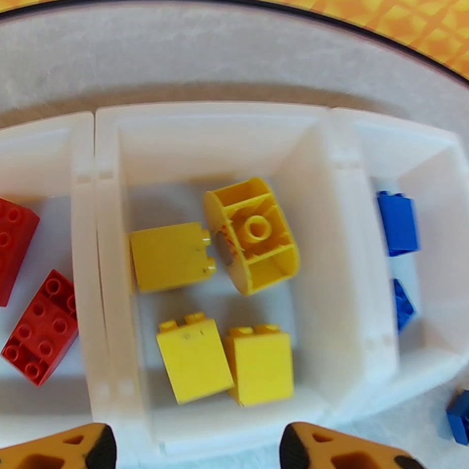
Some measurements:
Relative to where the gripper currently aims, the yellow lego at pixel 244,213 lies 4.0 centimeters to the right and 2.3 centimeters up.
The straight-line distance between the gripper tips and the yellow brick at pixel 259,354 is 9.6 centimeters.
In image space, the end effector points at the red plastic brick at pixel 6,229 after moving up.
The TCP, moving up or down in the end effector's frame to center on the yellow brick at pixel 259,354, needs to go 4.1 centimeters down.
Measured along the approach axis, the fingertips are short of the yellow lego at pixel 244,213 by 11.5 centimeters.
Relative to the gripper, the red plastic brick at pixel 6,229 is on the left.
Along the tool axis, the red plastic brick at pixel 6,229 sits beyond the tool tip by 12.0 centimeters.
